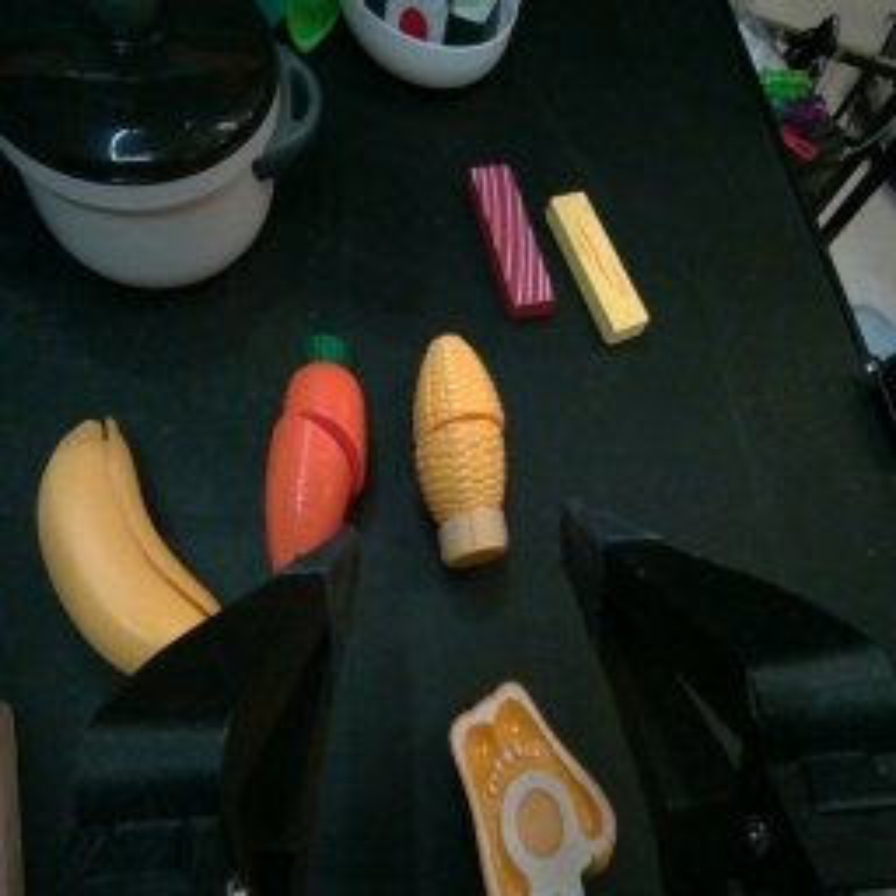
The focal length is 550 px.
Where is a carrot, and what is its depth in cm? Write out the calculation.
Location: (320, 446)
Opposite edges: (271, 453), (365, 453)
Apparent span = 365 - 271 = 94 px
Actual span ~ 3.7 cm
Depth = focal length * actual span / apparent span = 550 * 3.7 / 94 = 21.6 cm
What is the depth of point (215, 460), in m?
0.235
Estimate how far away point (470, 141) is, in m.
0.338
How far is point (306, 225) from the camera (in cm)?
28.8
